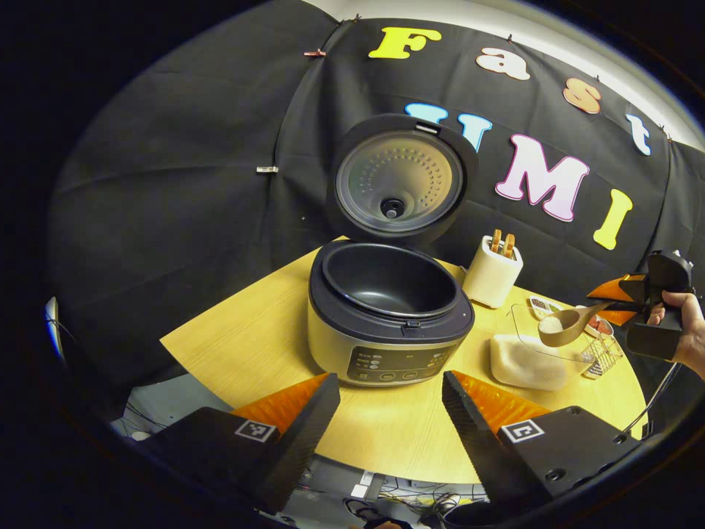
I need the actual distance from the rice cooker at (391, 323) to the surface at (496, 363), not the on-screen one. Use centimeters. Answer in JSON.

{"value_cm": 26.7}

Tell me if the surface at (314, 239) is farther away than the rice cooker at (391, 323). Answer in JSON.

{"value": true}

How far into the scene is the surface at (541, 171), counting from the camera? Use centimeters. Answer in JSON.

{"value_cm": 58.5}

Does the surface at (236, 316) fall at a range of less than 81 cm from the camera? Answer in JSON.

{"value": true}

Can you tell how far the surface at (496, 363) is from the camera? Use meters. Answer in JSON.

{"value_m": 0.334}

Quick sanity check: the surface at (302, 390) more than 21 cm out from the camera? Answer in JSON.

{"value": false}

